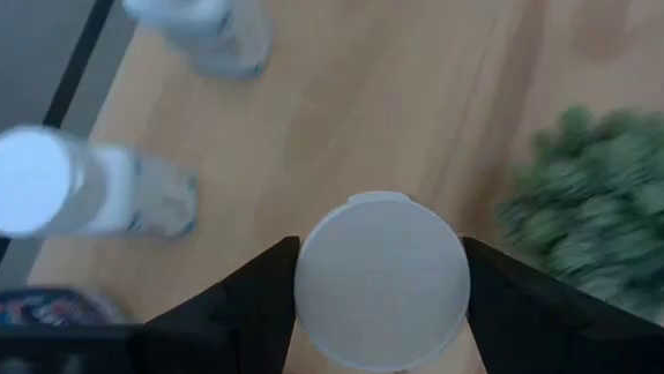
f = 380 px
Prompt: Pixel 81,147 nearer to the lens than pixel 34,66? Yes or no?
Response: yes

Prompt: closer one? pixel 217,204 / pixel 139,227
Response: pixel 139,227

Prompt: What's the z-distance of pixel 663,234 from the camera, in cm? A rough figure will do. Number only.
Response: 20

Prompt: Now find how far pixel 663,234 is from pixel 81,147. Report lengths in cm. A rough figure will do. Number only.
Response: 29

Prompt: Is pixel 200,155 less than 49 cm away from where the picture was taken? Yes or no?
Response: yes

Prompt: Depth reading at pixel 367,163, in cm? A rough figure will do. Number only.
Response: 20

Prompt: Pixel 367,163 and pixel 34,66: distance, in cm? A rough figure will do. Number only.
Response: 165

